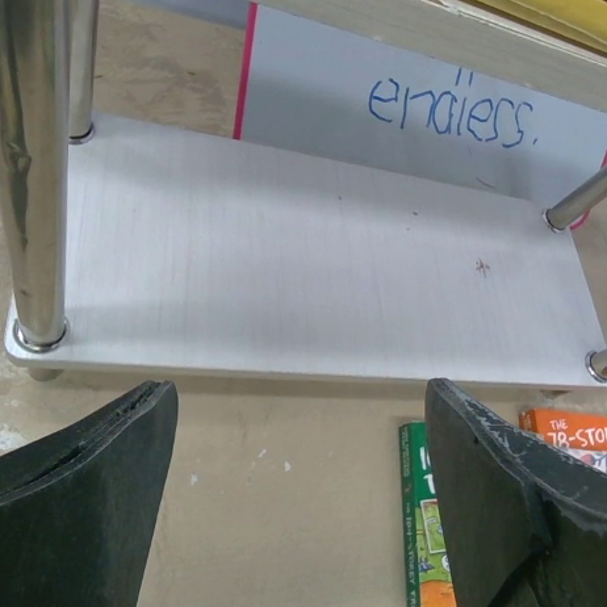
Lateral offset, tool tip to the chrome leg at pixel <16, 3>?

Left 7.3 centimeters

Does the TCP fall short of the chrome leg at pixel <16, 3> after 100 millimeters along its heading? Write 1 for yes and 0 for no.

0

